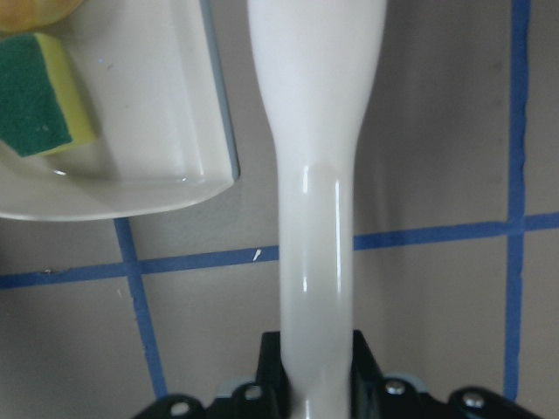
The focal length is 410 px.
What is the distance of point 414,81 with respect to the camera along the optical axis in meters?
0.22

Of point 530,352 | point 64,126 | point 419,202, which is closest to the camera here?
point 64,126

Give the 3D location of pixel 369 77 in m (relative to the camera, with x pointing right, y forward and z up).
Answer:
(0.025, 0.111, 0.037)

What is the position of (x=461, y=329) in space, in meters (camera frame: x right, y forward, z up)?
(0.116, 0.259, -0.076)

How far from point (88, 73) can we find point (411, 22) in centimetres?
18.0

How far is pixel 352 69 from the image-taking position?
0.348 ft

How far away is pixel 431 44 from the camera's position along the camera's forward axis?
0.706 ft

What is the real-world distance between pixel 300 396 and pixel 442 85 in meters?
0.18

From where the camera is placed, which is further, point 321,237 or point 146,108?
point 146,108

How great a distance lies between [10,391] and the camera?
0.29m

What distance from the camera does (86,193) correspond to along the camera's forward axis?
23.9cm

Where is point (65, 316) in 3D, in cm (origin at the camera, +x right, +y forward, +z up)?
(-14.6, 27.4, -7.2)

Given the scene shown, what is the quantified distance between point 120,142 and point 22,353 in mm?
172

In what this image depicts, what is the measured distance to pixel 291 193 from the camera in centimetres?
11.5

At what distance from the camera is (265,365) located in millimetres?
131

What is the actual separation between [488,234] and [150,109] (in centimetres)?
21.1

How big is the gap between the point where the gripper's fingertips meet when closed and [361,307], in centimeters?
10.6

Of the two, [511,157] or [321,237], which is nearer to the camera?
[321,237]

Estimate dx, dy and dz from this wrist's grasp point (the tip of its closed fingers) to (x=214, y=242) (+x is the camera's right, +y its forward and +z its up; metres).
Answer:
(-0.053, 0.093, 0.038)

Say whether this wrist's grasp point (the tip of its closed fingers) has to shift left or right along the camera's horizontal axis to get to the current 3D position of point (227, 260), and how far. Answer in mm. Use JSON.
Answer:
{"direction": "left", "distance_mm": 46}

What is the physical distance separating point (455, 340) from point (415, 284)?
0.05m

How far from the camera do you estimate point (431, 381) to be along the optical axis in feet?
0.89

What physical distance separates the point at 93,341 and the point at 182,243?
9.9 centimetres

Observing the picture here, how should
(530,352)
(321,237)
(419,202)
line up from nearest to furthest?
(321,237)
(419,202)
(530,352)

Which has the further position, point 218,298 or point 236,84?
point 218,298

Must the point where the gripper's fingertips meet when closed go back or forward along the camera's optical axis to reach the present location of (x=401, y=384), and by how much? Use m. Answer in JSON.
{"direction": "back", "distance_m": 0.047}

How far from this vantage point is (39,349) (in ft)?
0.93
